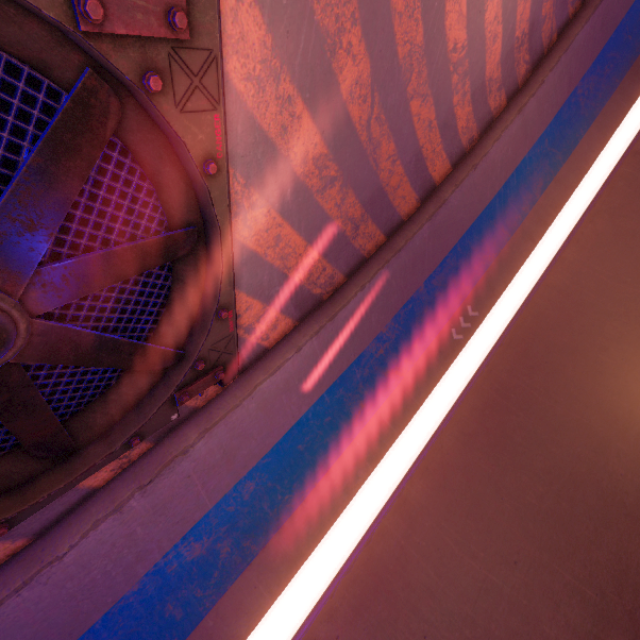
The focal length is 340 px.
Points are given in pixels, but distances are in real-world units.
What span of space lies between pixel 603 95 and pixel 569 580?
54.3 feet

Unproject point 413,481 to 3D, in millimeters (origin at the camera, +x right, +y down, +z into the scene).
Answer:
(2399, 4154, 8812)

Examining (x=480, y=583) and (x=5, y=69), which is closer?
(x=5, y=69)

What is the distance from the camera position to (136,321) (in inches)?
186

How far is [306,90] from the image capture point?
5.57 m

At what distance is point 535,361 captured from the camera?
34.4 ft

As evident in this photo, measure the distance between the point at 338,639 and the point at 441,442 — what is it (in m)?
4.95

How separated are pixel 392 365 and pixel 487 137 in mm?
8079

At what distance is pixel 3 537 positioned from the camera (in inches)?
197

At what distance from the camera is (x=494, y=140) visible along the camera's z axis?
1098cm

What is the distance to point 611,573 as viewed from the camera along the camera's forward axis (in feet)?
24.8

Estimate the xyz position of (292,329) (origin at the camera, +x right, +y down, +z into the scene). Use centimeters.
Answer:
(-65, 21, 814)

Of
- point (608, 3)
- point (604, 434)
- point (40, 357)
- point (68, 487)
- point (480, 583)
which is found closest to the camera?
point (40, 357)

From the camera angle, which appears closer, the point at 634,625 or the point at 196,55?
the point at 196,55

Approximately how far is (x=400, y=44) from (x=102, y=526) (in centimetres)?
1030

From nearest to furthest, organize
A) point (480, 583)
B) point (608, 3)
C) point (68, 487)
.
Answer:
1. point (68, 487)
2. point (480, 583)
3. point (608, 3)

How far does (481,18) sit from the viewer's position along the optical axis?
27.9ft

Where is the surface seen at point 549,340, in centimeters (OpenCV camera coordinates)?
(721, 65, 1076)

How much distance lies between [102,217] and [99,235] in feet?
0.67

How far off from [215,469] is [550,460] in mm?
8416

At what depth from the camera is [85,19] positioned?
2330mm

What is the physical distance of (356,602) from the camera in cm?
735

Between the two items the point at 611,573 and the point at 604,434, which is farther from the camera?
the point at 604,434
